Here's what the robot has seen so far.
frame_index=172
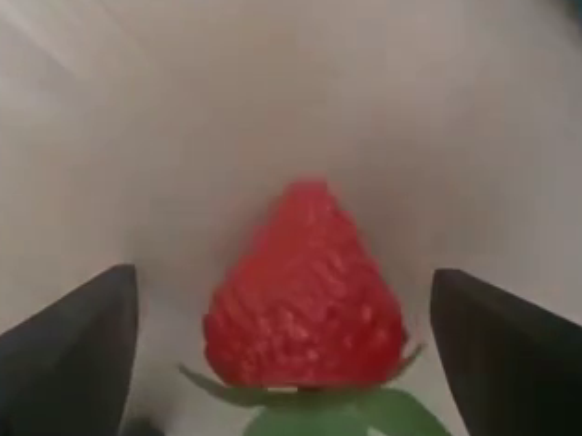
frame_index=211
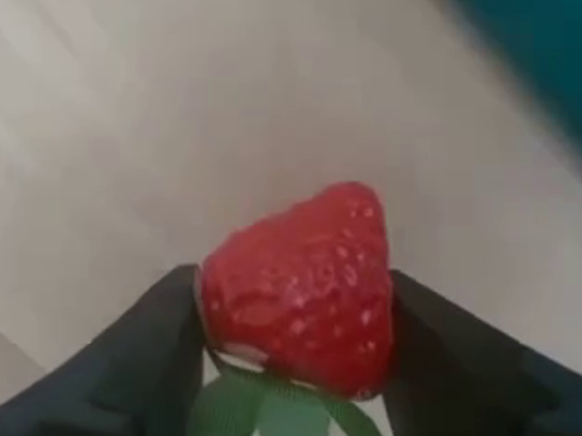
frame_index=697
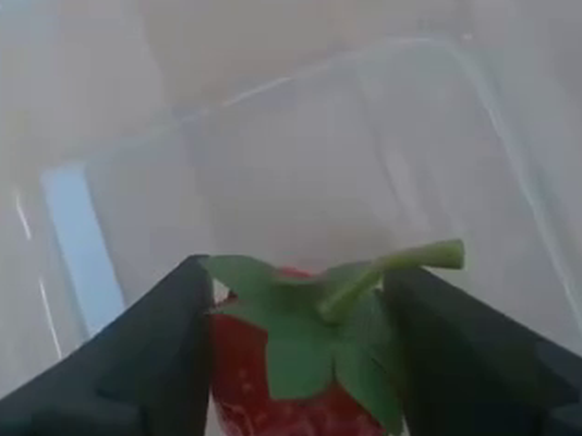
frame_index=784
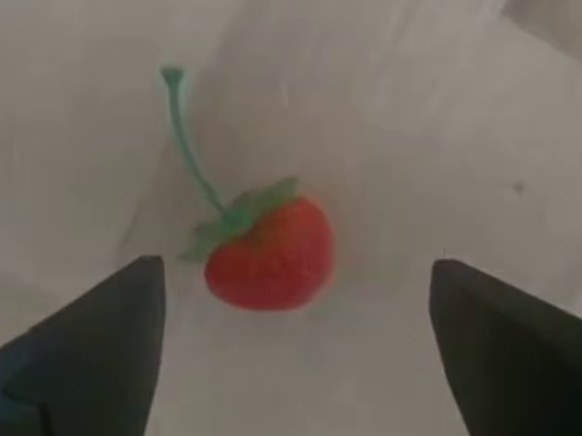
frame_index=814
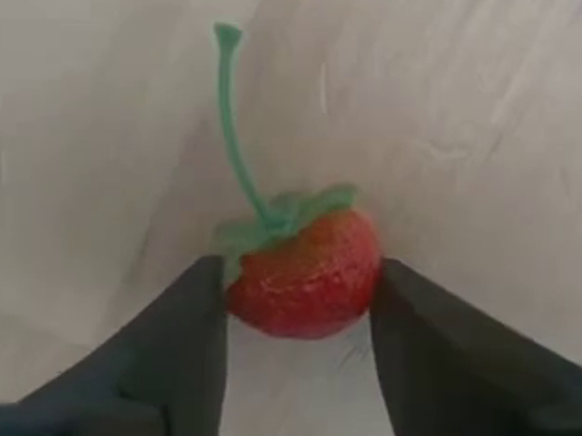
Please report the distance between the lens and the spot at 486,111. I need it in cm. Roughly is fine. approx. 10 cm
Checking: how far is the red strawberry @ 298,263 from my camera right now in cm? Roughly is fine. approx. 10 cm
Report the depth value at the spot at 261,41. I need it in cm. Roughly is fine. approx. 9 cm
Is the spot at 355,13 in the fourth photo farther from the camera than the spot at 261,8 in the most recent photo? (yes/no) yes
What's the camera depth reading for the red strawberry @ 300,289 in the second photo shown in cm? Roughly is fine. approx. 9 cm
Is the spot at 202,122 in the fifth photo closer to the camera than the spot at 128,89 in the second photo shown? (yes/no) yes
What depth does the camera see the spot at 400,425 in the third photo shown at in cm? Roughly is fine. approx. 10 cm
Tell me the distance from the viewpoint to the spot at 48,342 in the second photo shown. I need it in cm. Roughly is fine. approx. 12 cm
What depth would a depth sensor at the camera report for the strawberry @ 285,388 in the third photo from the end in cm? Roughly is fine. approx. 9 cm
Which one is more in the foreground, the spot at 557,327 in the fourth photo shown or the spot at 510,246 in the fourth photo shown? the spot at 557,327 in the fourth photo shown
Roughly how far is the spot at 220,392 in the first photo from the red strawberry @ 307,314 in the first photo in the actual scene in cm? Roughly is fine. approx. 3 cm
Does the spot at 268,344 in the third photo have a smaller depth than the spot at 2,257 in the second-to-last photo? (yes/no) yes
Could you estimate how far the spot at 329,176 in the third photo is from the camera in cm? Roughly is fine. approx. 15 cm
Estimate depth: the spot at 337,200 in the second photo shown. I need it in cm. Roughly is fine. approx. 10 cm
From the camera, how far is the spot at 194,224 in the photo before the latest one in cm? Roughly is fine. approx. 12 cm
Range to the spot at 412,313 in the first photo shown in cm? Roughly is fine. approx. 11 cm
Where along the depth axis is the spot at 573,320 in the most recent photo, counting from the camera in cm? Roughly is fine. approx. 11 cm
